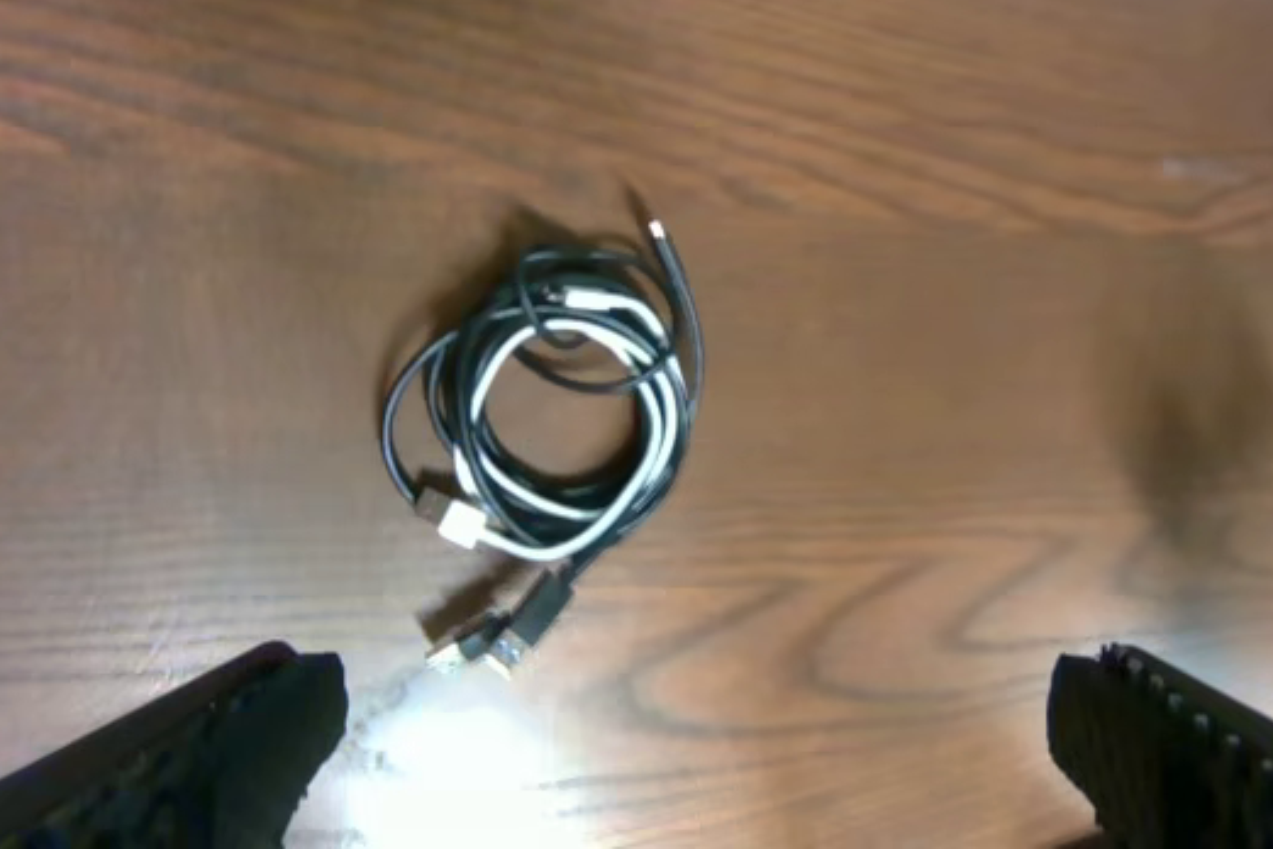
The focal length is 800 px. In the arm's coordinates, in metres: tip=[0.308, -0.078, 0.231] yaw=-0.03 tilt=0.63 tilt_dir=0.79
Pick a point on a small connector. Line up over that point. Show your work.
Small connector: at (496, 637)
Spot straight below the gripper: (427, 487)
Error right in the picture ≈ 0.027 m
Error up in the picture ≈ -0.062 m
Picture right, in the arm's axes = (cos(yaw), sin(yaw)) = (cos(-0.03), sin(-0.03)) = (1.000, -0.030)
Picture up, in the arm's axes = (-sin(yaw), cos(yaw)) = (0.030, 1.000)
Move = error right · picture right + error up · picture up = 0.027 · (1.000, -0.030) + (-0.062) · (0.030, 1.000) = (0.025, -0.063) m
Goal = tip + move = (0.308, -0.078) + (0.025, -0.063) = (0.333, -0.141) m
Distance to move = √(0.025² + (-0.063)²) = 0.068 m
Lined up to begin with (within 0.02 m)? 0.068 ≥ 0.02, so no
